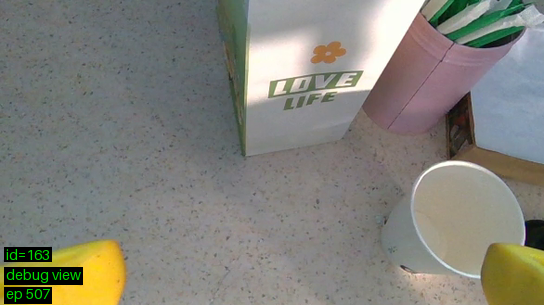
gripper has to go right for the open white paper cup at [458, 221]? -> Yes
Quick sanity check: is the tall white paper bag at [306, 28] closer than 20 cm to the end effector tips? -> Yes
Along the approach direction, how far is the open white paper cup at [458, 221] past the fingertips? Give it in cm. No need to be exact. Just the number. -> 20
